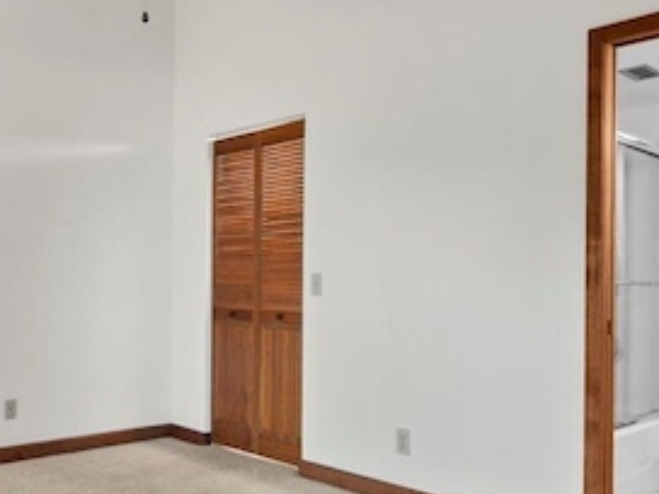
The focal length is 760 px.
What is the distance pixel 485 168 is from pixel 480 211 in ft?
0.65

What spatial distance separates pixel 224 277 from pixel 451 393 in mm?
1995

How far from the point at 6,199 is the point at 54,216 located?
32 centimetres

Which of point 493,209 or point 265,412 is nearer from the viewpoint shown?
point 493,209

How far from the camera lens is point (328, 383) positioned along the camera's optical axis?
425 cm

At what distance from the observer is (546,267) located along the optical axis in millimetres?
3342

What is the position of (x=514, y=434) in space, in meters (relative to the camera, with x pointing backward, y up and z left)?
(-3.41, -0.84, -0.81)

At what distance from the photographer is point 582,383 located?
3209 mm

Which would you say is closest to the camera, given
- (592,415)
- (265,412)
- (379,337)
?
(592,415)

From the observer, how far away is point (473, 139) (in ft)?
11.9

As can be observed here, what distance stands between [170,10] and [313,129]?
174 cm

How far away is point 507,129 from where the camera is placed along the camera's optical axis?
350 centimetres

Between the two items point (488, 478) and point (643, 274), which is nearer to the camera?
point (488, 478)

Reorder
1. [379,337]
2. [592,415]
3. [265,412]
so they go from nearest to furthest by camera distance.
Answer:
1. [592,415]
2. [379,337]
3. [265,412]

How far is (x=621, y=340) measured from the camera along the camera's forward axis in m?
4.60

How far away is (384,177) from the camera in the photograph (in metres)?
4.00

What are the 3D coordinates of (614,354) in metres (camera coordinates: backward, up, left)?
(-3.24, -0.45, -1.16)

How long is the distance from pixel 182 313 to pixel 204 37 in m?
1.89

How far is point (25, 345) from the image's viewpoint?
4.56m

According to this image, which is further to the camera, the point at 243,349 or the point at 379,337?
the point at 243,349

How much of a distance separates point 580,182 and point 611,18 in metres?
0.65

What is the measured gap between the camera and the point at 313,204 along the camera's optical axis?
438 cm

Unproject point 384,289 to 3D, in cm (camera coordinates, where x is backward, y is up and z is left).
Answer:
(-397, -23, -27)
